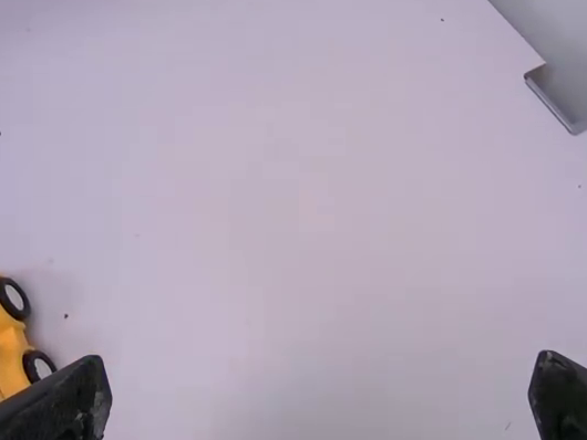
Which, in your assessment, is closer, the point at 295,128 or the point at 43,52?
the point at 295,128

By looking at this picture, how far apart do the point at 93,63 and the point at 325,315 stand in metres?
0.255

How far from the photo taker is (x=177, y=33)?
347mm

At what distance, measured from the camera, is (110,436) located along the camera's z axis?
9.40 inches

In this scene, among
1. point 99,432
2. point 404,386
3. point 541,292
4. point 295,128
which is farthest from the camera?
point 295,128

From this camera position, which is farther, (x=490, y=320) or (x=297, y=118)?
(x=297, y=118)

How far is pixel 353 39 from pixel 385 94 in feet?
0.194

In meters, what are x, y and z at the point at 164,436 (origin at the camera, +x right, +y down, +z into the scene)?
(-0.070, 0.118, 0.239)

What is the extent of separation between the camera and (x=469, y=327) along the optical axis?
0.263m

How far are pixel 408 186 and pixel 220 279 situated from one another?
0.141 meters

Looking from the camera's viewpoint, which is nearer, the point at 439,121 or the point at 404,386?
the point at 404,386

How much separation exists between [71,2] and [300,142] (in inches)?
8.83

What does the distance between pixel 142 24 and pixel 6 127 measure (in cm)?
12.7

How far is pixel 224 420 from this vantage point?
242 mm

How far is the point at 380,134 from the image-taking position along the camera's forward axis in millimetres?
315

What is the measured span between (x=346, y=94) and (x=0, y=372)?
0.899ft

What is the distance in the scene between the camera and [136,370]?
0.251 m

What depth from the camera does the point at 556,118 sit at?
0.326 metres

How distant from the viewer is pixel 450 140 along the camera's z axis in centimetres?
31.5

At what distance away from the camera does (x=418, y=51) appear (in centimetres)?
34.7

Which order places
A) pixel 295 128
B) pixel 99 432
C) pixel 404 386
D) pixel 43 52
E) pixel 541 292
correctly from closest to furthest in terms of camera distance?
pixel 99 432, pixel 404 386, pixel 541 292, pixel 295 128, pixel 43 52

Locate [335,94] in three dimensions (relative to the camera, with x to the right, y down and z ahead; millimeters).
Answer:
(32, -95, 328)

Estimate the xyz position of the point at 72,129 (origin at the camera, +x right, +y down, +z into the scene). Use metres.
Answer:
(-0.155, -0.063, 0.311)
